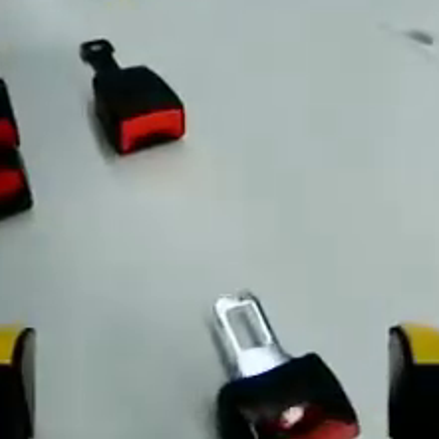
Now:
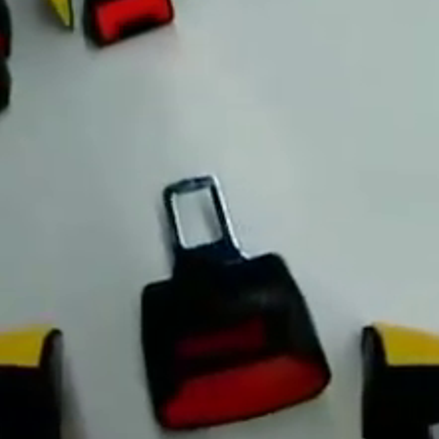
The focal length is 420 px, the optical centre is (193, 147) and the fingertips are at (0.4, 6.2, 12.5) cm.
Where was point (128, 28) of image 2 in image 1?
[144, 141]
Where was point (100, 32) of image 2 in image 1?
[120, 143]
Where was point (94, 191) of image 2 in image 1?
[141, 301]
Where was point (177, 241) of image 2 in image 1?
[232, 344]
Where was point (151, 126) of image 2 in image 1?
[179, 241]
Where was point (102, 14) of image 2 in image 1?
[125, 127]
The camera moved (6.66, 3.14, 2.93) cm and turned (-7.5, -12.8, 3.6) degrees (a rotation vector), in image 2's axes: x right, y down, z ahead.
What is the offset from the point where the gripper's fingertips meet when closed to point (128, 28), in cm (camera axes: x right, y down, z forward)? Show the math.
Same point in image 1: (144, 141)
Lens distortion: small
Without the rotation = (144, 141) rotated by (7.5, 12.8, -3.6) degrees = (236, 86)
Disparity in x = 236 - 128 = 108 px
Pixels from centre = 236 - 193 = 43 px
Depth = (focal length · move right - pixels from centre · move ahead) / disparity = (420 · 6.66 - 43 · 2.93) / 108 = (2797.2 - 125.99) / 108 = 2671.21 / 108 = 24.7 cm
Right of the camera ≈ -4.0 cm
Down from the camera ≈ -7.2 cm
Offset = (right, down, depth) - fingertips = (-4.0, -7.2, 24.7) - (0.4, 6.2, 12.5) = (-4.4, -13.4, 12.2) cm
Would the fingertips close on that exact spot? no
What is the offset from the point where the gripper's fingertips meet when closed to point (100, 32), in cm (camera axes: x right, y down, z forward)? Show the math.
Same point in image 1: (120, 143)
Lens distortion: small
Without the rotation = (120, 143) rotated by (7.5, 12.8, -3.6) degrees = (213, 90)
Disparity in x = 213 - 100 = 113 px
Pixels from centre = 213 - 193 = 20 px
Depth = (focal length · move right - pixels from centre · move ahead) / disparity = (420 · 6.66 - 20 · 2.93) / 113 = (2797.2 - 58.6) / 113 = 2738.6 / 113 = 24.2 cm
Right of the camera ≈ -5.6 cm
Down from the camera ≈ -6.9 cm
Offset = (right, down, depth) - fingertips = (-5.6, -6.9, 24.2) - (0.4, 6.2, 12.5) = (-6.0, -13.1, 11.7) cm
Would the fingertips close on that exact spot? no
